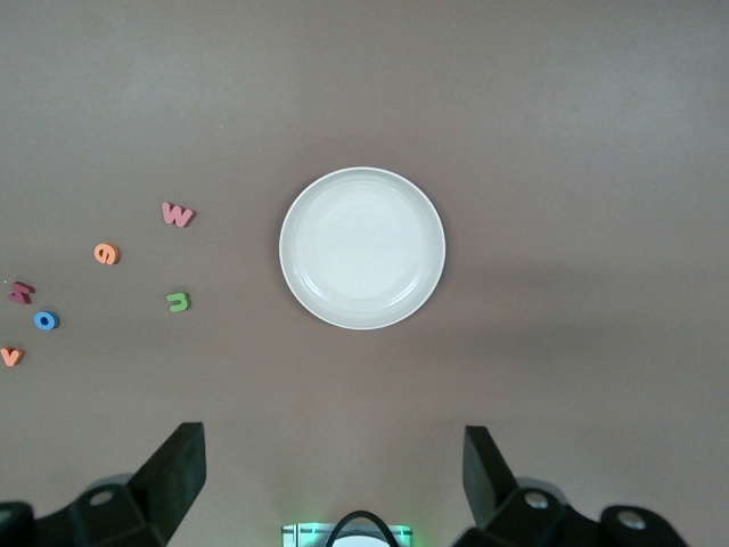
**Guess how far the beige plate at (x=361, y=248) is from the lens. Give it in centimetres.**
around 54.6 cm

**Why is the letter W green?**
The W is actually pink, not green.

**From the camera, how far is point (x=48, y=501) (centimetres)?**
around 63.9 cm

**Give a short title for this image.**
Plate and scattered colorful letters

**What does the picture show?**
A white round plate and several small colorful letters lie on a plain grey-brown surface, with dark gripper fingers at the bottom edge.

**I need to know: is point (x=527, y=303) over 26 cm from the camera? (yes/no)**
yes

**Along the viewing direction, how far away is point (x=646, y=248) (centimetres)?**
around 55.4 cm

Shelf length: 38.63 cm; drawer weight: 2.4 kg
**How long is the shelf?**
38.63 cm

